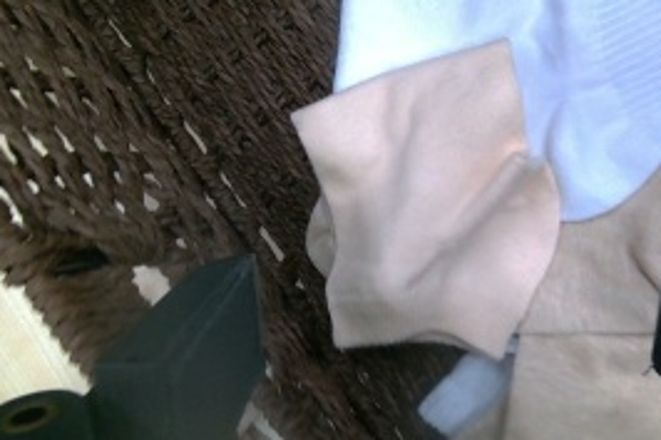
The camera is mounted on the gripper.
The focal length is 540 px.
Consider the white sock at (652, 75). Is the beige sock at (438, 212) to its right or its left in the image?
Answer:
left
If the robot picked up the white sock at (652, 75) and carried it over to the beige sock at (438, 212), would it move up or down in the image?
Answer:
down
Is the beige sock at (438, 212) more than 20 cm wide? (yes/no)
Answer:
no
